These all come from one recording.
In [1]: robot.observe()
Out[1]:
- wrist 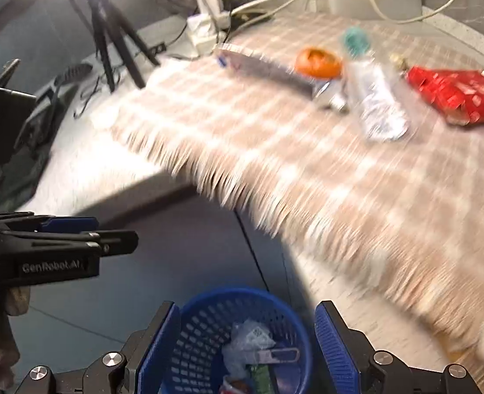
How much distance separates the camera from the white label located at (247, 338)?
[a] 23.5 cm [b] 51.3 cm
b
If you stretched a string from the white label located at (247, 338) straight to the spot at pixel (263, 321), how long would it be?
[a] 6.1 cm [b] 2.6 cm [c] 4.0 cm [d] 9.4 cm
a
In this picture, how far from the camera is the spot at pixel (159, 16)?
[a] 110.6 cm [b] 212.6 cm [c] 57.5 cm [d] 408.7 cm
c
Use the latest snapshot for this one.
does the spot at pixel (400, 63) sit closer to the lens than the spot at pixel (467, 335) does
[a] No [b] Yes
a
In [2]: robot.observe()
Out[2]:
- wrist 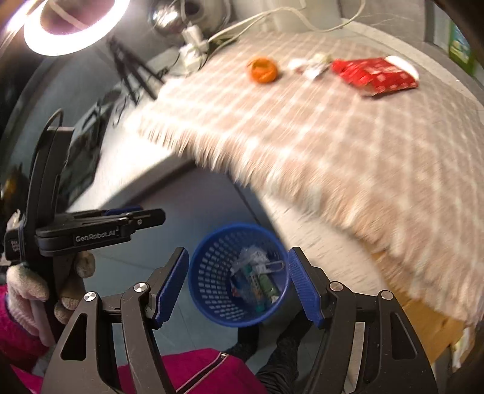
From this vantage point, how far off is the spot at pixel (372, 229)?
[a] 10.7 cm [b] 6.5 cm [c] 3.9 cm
a
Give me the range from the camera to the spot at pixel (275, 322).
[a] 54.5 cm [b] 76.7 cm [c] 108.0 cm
b
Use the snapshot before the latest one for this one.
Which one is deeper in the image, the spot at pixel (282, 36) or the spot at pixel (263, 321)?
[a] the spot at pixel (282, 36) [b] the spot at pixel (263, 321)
b
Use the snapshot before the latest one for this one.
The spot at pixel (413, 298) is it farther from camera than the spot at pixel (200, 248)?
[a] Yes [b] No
b
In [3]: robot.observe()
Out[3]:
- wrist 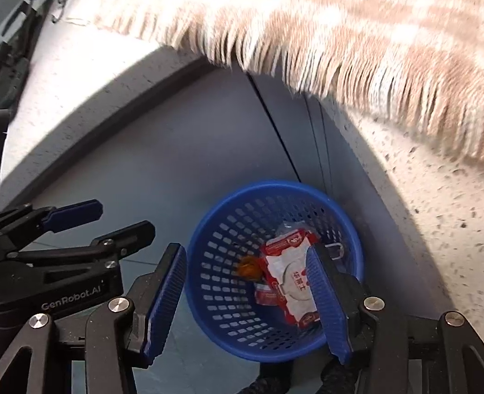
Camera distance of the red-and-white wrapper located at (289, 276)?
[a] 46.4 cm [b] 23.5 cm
a
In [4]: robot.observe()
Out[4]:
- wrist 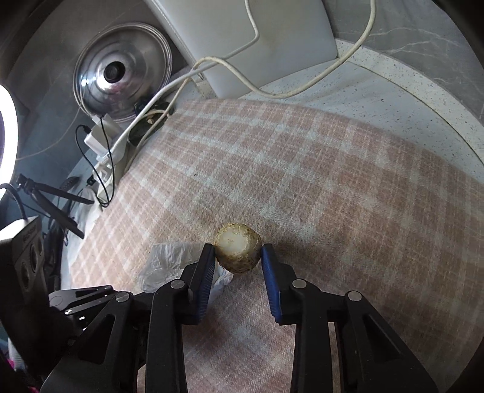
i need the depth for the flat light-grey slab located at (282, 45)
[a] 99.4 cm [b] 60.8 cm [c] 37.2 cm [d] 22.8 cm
d
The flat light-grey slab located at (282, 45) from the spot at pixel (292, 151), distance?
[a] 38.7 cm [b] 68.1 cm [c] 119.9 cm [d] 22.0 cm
d
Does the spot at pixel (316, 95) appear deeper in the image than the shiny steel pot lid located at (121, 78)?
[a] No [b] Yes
a
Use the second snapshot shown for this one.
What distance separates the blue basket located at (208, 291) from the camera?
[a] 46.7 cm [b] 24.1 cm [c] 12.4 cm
a
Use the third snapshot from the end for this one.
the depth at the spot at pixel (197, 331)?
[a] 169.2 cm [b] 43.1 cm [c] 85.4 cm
c
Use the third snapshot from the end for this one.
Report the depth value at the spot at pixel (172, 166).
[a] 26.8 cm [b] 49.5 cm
a
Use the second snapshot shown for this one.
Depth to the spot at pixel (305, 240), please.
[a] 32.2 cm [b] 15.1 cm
b
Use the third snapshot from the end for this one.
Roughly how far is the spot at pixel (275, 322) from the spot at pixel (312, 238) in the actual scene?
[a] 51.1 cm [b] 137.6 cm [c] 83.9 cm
c
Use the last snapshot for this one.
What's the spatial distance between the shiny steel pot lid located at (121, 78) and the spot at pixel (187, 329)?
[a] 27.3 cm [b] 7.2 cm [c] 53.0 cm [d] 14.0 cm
c
